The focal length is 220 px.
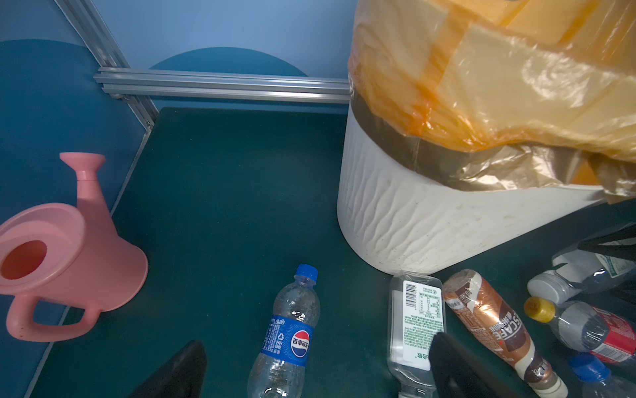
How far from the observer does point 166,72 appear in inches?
15.77

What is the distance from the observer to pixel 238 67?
0.423 metres

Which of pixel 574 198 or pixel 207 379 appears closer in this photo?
pixel 574 198

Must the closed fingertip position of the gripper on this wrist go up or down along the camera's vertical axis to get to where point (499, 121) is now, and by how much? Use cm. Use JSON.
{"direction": "up", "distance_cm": 9.6}

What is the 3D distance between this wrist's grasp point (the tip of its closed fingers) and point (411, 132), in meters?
0.131

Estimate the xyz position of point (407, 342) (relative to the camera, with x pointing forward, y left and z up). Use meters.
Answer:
(0.276, -0.117, -0.142)

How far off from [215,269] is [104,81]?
372mm

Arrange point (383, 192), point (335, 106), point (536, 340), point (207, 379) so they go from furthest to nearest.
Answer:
1. point (335, 106)
2. point (536, 340)
3. point (207, 379)
4. point (383, 192)

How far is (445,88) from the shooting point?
4.56 inches

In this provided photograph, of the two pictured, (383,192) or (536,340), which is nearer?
(383,192)

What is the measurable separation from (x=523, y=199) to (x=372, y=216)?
0.133 metres

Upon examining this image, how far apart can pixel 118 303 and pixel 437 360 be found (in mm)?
388

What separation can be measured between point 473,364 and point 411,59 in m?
0.136

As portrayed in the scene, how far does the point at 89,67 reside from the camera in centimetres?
38.1

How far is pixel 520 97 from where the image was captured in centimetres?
10.0

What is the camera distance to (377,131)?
17.5 centimetres

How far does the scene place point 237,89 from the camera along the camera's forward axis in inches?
16.24

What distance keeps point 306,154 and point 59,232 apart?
1.175 ft

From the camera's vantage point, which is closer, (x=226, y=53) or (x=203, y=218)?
(x=203, y=218)

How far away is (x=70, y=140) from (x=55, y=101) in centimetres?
5.1

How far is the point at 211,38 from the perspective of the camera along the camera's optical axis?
0.386m

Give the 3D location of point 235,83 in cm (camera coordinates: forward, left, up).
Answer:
(40.1, 14.1, 22.9)

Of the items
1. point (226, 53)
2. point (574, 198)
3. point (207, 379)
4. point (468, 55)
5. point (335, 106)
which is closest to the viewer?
point (468, 55)

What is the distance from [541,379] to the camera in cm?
27.7

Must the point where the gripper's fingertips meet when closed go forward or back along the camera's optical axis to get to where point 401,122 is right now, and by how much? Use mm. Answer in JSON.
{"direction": "forward", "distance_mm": 53}

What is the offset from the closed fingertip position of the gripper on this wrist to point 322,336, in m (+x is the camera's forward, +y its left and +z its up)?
(0.216, -0.014, -0.100)

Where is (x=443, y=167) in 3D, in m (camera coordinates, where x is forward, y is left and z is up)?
(0.142, -0.083, 0.031)
